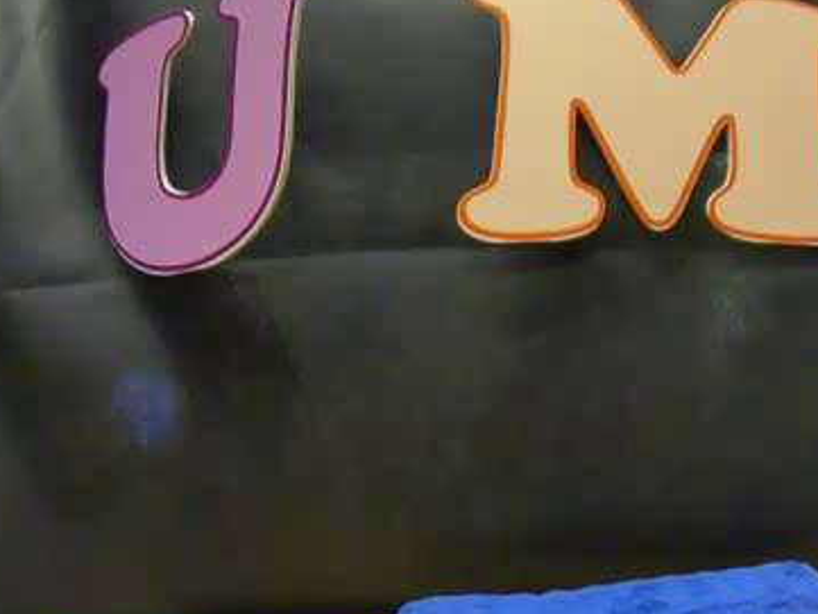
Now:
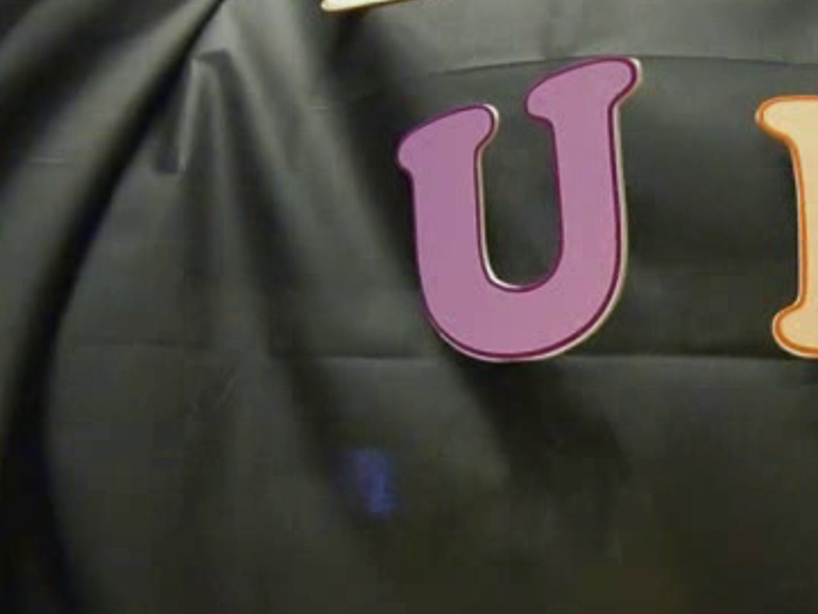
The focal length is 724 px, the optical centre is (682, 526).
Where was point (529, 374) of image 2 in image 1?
[202, 287]
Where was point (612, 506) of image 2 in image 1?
[287, 426]
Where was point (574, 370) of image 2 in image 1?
[246, 277]
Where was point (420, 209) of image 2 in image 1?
[109, 124]
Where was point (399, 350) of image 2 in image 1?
[79, 274]
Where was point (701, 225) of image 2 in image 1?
[394, 110]
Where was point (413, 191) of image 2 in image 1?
[106, 107]
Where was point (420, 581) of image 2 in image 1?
[107, 524]
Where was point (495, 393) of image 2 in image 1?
[170, 311]
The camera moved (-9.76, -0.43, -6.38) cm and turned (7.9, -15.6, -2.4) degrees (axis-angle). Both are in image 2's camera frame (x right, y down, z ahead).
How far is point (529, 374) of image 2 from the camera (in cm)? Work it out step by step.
In image 1: (202, 287)
Lens distortion: too large to triangulate
Depth ~ 63.7 cm
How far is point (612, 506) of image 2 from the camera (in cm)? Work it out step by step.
In image 1: (287, 426)
Lens distortion: too large to triangulate
Depth ~ 64.4 cm
